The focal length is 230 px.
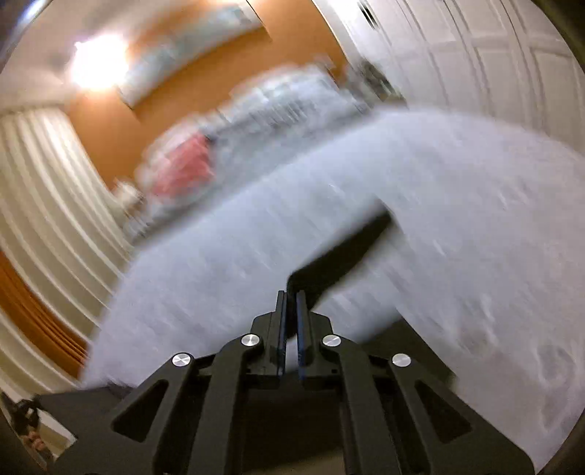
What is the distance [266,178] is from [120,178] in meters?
1.849

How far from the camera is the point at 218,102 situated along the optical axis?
1577 millimetres

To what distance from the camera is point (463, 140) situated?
40.2cm

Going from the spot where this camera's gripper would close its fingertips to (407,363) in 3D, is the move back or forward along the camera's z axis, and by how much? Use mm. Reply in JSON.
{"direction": "back", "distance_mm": 68}

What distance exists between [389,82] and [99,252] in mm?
2803

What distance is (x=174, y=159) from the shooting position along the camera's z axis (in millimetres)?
1201

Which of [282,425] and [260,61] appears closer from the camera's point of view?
[282,425]

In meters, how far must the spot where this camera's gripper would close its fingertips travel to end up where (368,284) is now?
0.176

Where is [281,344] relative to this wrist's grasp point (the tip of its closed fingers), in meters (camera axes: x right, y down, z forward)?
(-0.005, 0.004, -0.049)

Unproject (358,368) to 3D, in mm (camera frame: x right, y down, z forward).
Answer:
(22, 42, 62)

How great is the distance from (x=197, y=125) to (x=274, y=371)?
188.3cm

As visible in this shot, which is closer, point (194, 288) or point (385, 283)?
point (385, 283)

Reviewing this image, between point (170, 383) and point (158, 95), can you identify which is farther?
point (158, 95)

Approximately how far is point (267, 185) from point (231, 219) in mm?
194

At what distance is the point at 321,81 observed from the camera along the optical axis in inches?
47.35

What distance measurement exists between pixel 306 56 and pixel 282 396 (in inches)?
84.54

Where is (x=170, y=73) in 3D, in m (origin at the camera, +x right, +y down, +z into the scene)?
(-1.050, -1.439, 1.371)

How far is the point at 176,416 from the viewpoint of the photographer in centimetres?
4.2

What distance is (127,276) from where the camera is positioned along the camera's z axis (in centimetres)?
92.1

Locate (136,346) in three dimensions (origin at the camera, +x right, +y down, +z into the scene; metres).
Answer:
(-0.376, 0.263, 0.410)

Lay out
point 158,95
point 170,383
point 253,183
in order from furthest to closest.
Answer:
1. point 158,95
2. point 253,183
3. point 170,383

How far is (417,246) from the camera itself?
10.83 inches

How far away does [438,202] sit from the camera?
310 mm

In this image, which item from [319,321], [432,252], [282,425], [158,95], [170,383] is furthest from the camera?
[158,95]

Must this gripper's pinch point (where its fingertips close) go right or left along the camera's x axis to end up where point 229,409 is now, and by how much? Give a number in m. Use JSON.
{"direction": "left", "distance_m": 0.018}

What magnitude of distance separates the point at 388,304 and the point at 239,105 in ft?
5.446

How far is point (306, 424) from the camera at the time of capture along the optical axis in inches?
6.57
